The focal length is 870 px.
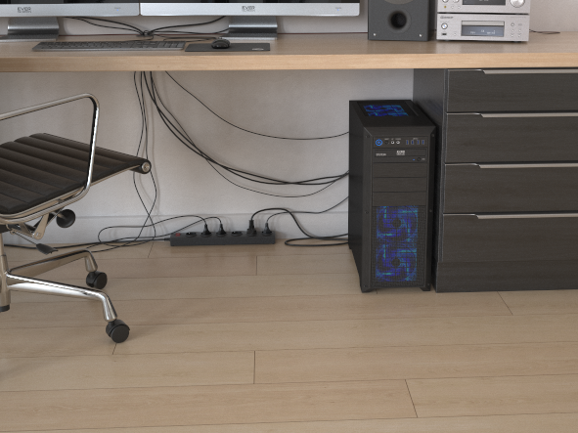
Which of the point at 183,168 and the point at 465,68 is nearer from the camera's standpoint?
the point at 465,68

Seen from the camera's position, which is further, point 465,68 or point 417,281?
point 417,281

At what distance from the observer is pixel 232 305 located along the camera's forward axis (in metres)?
2.63

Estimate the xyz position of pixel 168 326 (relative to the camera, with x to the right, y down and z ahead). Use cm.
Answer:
(-34, 31, 249)

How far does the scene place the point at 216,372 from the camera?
7.33ft

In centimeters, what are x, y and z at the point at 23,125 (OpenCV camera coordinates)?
(-93, -32, 306)

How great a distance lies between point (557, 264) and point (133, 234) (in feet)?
4.87

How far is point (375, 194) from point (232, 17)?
84cm

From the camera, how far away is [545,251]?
8.60 ft

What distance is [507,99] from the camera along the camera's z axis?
8.12 ft

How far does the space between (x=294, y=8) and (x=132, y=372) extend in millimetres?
1266

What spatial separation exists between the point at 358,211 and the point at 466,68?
58 cm

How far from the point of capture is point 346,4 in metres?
2.77

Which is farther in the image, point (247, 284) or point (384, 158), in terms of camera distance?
point (247, 284)

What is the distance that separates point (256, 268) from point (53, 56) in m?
0.97

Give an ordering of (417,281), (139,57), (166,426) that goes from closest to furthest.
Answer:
1. (166,426)
2. (139,57)
3. (417,281)

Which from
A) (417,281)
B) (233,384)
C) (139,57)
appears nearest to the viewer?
(233,384)

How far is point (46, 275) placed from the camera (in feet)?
9.47

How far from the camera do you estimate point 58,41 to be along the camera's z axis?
2.77m

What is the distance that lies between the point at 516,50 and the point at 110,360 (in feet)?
4.70

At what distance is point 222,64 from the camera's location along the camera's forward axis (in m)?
2.42

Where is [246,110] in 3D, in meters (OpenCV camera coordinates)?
(-0.15, -0.37, 3.06)

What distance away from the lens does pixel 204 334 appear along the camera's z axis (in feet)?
8.02
